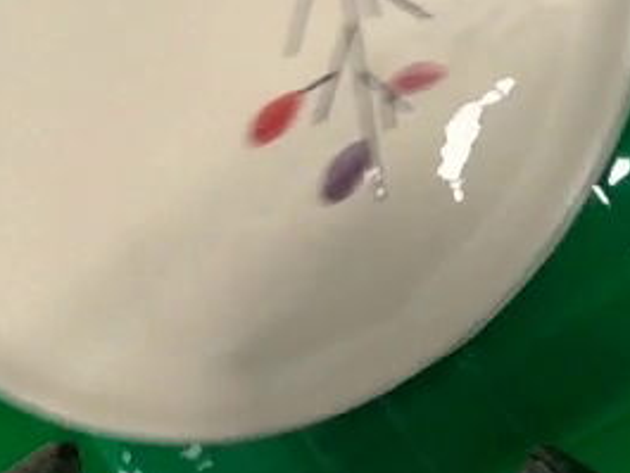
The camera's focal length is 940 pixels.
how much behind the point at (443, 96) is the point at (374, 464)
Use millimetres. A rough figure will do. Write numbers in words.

fifty-eight millimetres

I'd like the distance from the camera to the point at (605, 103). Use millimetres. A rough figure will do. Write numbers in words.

one hundred eighty millimetres

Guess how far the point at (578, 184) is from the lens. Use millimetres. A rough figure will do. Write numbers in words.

one hundred eighty-four millimetres

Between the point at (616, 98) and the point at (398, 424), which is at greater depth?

the point at (398, 424)

